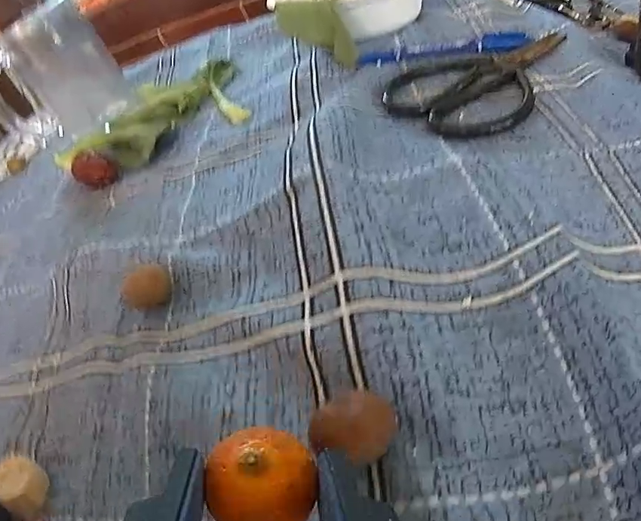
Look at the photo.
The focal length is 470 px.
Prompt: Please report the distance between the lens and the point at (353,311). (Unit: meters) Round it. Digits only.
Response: 0.17

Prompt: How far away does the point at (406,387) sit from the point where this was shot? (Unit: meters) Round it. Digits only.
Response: 0.15

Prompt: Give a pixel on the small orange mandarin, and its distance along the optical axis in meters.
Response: (261,482), 0.10 m

